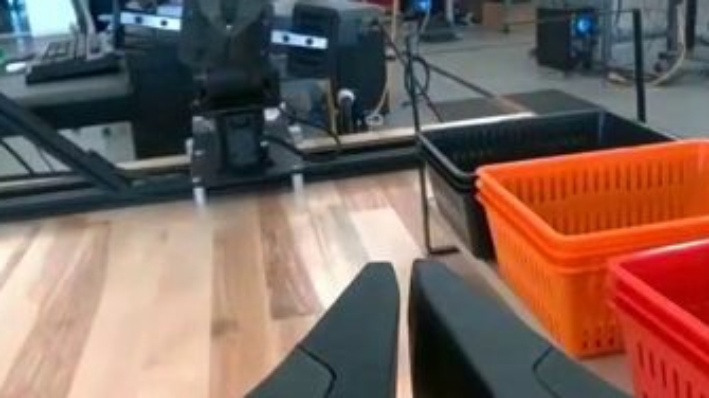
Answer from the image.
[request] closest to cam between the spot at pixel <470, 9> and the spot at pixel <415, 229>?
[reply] The spot at pixel <415, 229>
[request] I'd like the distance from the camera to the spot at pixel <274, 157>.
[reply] 80.5 cm
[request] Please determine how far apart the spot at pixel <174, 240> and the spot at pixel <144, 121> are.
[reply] 53.0 cm
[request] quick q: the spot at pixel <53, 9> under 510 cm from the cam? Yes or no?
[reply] Yes
